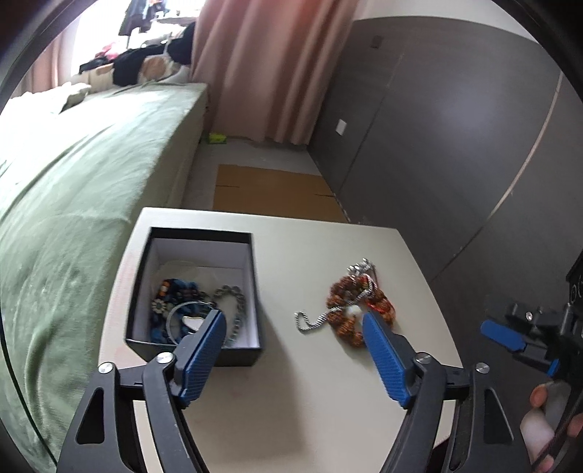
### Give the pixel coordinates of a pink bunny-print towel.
not in the image

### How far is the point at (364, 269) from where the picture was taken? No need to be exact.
300 mm

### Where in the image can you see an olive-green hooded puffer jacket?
not in this picture

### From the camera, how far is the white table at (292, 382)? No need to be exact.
185 mm

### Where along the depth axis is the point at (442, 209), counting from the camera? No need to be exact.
606 mm

